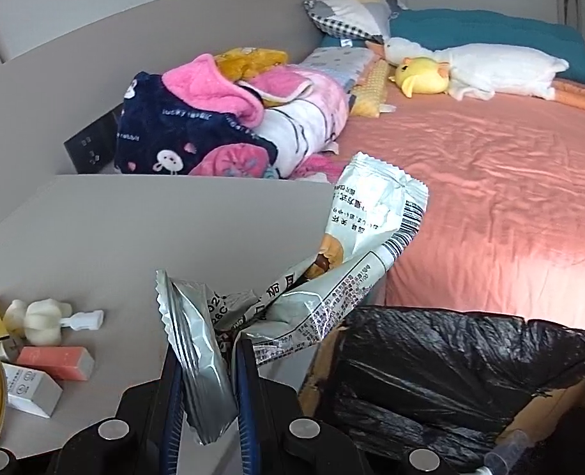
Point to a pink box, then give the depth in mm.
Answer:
[56,362], 244 mm

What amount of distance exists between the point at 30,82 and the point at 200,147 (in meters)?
0.312

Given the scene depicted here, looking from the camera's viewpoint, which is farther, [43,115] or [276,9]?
[276,9]

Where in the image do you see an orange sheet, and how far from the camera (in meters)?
(528, 211), 0.774 meters

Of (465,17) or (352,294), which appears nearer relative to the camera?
(352,294)

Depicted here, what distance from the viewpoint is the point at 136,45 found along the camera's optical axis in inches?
28.04

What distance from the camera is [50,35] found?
1.683 ft

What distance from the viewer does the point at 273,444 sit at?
7.2 centimetres

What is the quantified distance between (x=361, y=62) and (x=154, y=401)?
1.515 meters

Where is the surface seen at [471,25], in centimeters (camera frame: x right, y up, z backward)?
(84.1, 92.2, -142.9)

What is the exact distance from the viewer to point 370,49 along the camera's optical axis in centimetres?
151.7

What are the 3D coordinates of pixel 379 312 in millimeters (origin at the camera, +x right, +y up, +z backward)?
(89, -74, -387)

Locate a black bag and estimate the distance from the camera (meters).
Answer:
(465, 401), 0.407 meters

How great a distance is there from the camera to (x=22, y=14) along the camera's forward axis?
450 millimetres

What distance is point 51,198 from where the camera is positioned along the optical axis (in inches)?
19.84

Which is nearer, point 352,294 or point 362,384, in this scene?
point 352,294

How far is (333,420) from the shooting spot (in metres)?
0.432

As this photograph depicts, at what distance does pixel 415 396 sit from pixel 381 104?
1.054 metres

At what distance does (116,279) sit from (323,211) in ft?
0.677

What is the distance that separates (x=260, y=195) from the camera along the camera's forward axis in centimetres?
41.0
